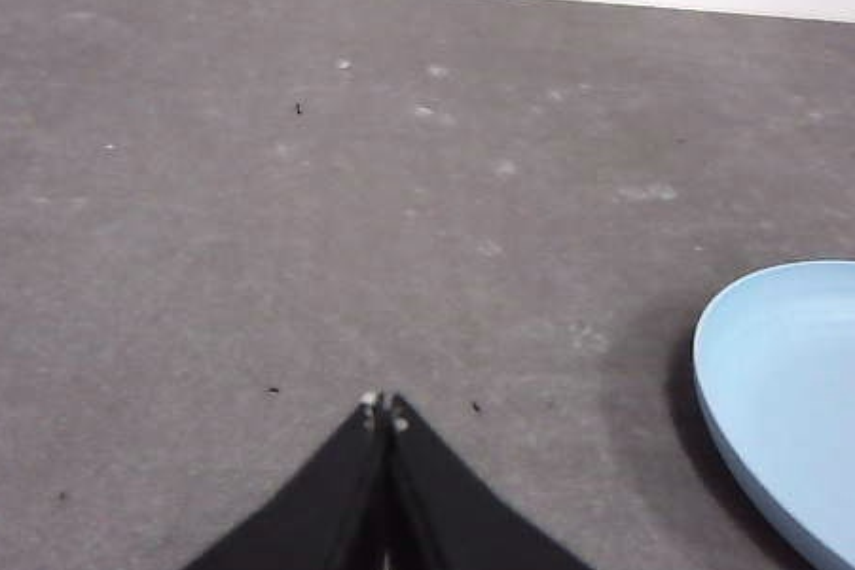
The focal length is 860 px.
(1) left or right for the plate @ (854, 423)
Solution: Right
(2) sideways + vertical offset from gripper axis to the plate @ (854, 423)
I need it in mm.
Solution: 174 mm to the right, then 101 mm down
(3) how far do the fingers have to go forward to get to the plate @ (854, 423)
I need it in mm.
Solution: Around 164 mm
